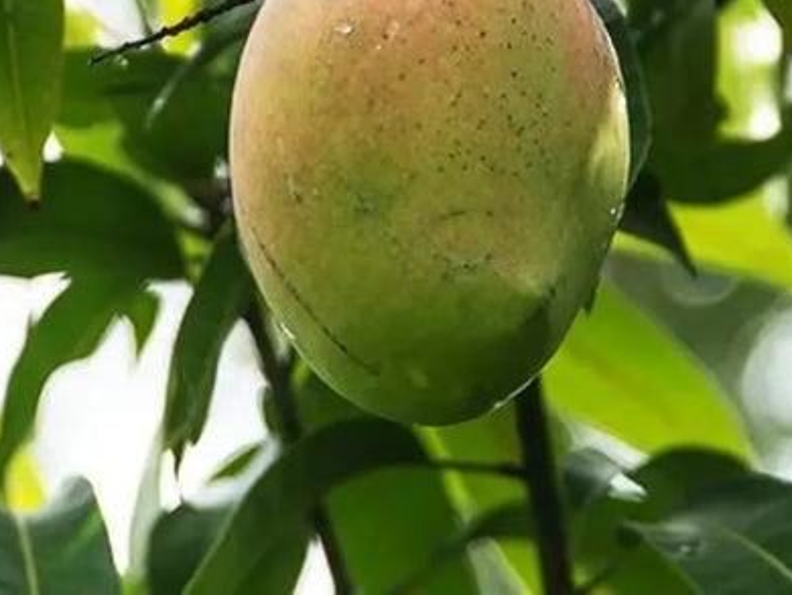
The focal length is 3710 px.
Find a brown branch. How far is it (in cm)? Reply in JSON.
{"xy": [187, 21], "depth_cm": 78.8}
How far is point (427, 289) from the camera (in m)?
0.720
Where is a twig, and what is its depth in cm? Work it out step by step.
Position in the image: (293, 435)
Opposite edges: (252, 299), (346, 593)
Size in the image = sqrt((346 - 252)^2 + (593 - 299)^2) = 309 px
Real size: about 8.8 cm
Distance from the camera = focal length * real size / size in the image = 3710 * 8.8 / 309 = 105.7 cm
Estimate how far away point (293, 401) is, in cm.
105.9
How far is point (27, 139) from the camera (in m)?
0.942
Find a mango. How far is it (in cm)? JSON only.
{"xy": [425, 155], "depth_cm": 72.6}
